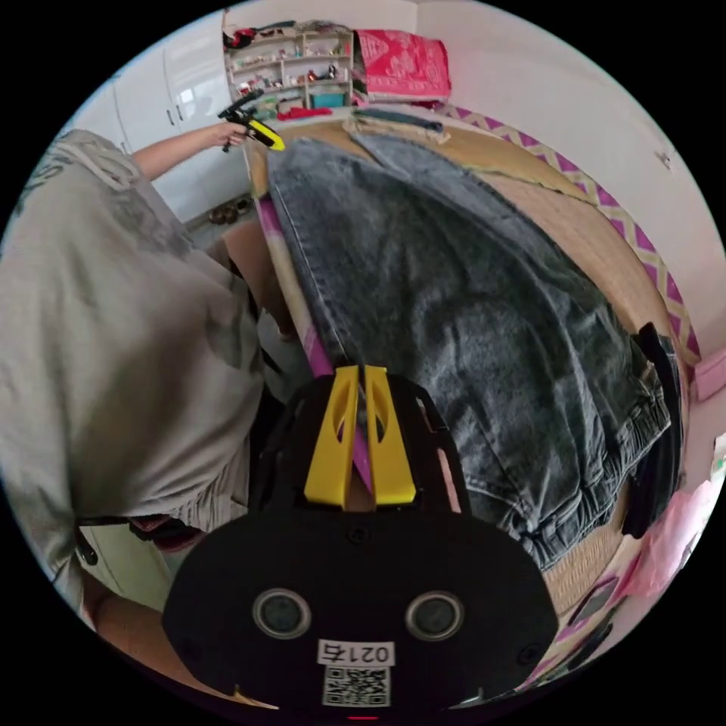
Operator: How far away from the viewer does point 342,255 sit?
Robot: 303mm
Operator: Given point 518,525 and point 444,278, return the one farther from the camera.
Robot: point 444,278
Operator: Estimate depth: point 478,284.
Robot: 262mm
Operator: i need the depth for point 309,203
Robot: 348mm
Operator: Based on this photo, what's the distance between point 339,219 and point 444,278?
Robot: 223mm
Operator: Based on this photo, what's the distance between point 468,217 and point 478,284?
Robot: 152mm
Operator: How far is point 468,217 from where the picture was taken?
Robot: 295mm
